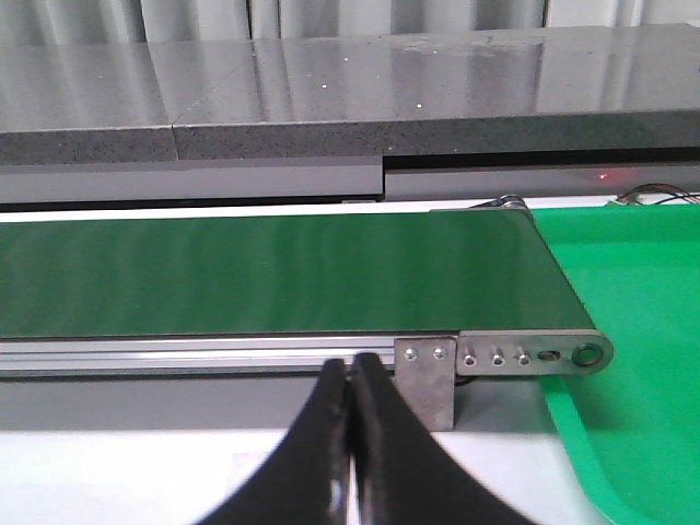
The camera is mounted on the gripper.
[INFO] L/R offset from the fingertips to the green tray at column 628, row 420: Right: 16.0 cm
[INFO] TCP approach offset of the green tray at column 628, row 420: 16.5 cm
